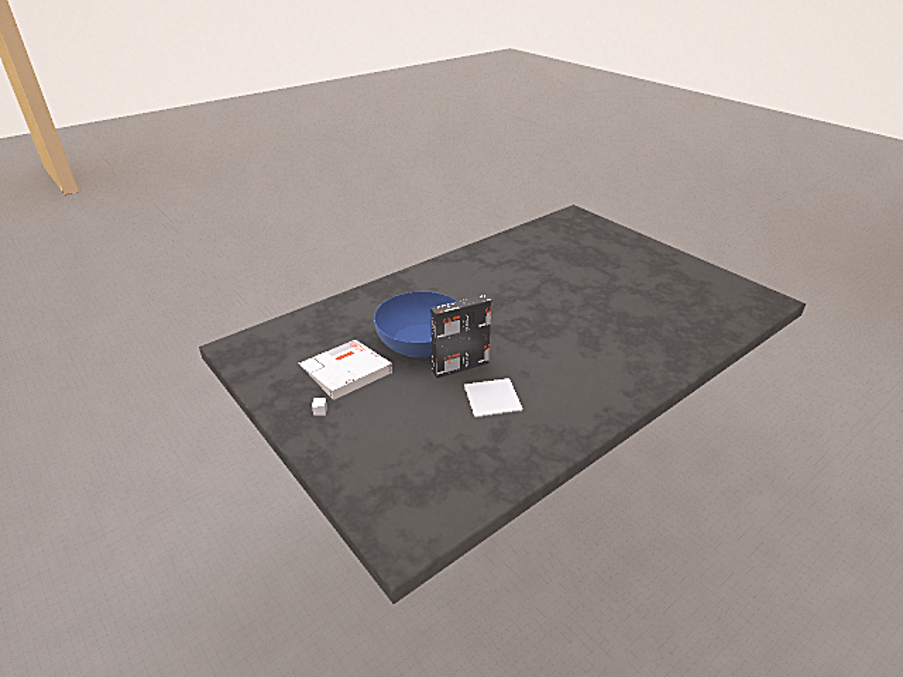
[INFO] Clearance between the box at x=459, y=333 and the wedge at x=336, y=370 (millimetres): 67
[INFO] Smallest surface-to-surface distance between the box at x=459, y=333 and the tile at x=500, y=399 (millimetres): 35
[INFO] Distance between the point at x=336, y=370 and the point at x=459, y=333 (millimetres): 215
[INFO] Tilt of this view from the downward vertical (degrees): 54
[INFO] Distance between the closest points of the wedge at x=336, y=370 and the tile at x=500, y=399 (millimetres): 124
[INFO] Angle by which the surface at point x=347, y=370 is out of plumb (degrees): 81
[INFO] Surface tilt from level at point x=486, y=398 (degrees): 0
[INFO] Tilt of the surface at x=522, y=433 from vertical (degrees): 90
